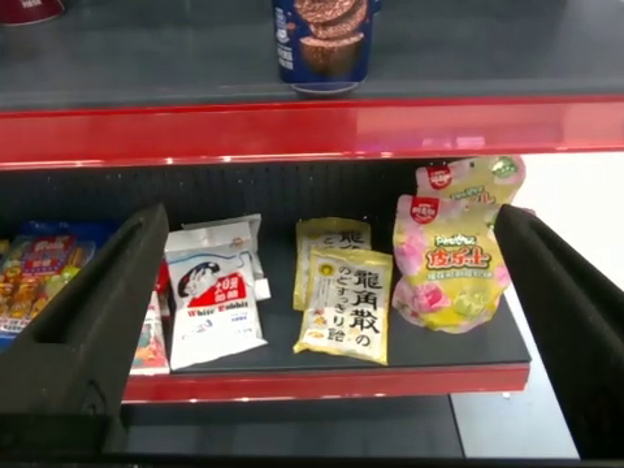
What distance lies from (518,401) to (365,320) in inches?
26.03

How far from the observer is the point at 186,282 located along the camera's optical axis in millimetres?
632

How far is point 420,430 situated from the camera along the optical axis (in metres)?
0.917

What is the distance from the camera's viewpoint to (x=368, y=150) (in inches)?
11.23

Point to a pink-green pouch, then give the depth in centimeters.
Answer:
(453,247), 55.6 centimeters

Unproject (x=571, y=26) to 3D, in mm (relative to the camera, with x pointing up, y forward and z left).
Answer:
(181, 377, -225)

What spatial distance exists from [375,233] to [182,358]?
378 mm

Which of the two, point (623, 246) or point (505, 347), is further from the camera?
point (623, 246)

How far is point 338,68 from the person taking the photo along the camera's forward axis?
28.1 cm

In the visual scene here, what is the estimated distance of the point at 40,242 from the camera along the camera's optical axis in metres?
0.700

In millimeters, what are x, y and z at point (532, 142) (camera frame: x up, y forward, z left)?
(62, 292, -148)

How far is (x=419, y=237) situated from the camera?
559mm

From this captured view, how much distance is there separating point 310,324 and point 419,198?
9.21 inches

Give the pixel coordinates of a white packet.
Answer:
[212,306]

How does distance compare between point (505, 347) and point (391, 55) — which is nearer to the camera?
point (391, 55)

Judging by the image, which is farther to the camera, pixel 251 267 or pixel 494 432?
pixel 494 432

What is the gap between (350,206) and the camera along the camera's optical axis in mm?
770

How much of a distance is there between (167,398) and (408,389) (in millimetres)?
347

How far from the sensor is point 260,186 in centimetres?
74.2
